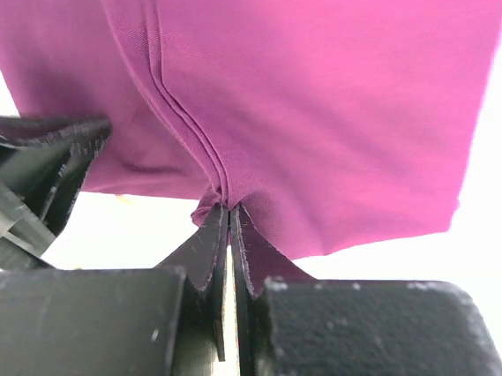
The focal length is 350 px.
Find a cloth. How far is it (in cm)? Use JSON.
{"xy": [305, 86], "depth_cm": 17.6}
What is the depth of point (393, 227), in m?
0.219
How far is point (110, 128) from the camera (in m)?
0.227
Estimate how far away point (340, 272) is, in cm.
26.5
